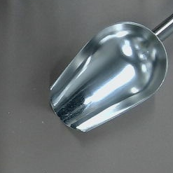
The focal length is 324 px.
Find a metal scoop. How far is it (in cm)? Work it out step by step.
Location: (113, 74)
Endpoints: (111, 25), (164, 77)
Span in the image = sqrt((164 - 111)**2 + (77 - 25)**2) = 74 px
Actual span ~ 8.7 cm
Depth = focal length * actual span / span in the image = 324 * 8.7 / 74 = 38.1 cm
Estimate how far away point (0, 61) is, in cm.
41.4
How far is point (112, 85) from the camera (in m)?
0.391
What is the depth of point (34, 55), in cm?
41.7
